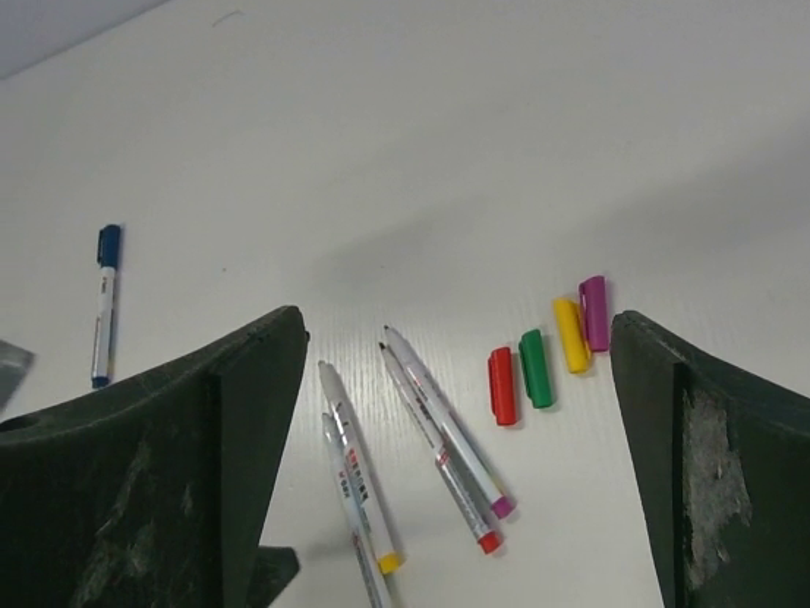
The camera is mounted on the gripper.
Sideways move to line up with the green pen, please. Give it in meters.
right 0.032 m
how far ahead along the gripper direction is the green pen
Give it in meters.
roughly 0.081 m
